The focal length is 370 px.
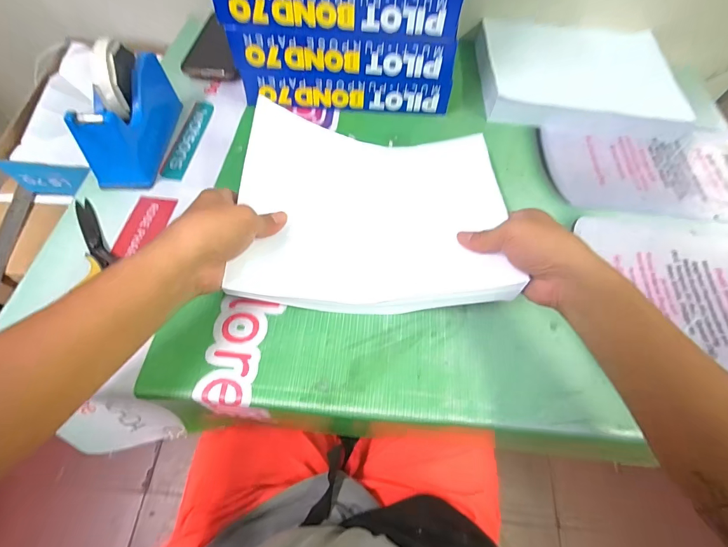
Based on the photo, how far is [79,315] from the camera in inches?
9.26

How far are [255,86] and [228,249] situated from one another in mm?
299

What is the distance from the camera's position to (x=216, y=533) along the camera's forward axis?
396mm

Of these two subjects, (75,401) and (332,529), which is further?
(332,529)

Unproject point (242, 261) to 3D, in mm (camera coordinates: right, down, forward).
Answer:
(-107, -11, 325)

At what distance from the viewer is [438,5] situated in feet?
1.301

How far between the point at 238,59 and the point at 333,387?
40.9 centimetres

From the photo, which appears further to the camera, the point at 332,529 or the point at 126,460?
the point at 126,460

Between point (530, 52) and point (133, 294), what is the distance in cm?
61.4

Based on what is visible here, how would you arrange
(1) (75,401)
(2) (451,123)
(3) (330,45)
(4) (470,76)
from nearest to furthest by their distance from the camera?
(1) (75,401), (3) (330,45), (2) (451,123), (4) (470,76)

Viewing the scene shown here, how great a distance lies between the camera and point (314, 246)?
36.3 cm

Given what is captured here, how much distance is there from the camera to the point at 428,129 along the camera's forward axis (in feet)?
1.671

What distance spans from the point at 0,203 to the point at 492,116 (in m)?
0.767

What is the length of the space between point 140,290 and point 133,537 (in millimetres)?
885

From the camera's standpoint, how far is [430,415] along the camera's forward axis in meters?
0.319

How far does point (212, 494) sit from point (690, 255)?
615mm

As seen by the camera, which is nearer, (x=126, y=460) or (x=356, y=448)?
(x=356, y=448)

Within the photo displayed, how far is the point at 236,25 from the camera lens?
0.425 metres

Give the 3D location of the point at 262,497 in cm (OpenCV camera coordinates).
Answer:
(-11.6, 25.5, 41.8)

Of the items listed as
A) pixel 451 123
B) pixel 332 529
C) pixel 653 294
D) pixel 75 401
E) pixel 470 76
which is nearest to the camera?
pixel 75 401

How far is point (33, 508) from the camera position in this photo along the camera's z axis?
834mm

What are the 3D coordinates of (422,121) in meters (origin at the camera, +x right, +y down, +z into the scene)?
(0.083, -0.215, 0.519)

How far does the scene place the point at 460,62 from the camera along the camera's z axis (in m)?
0.585
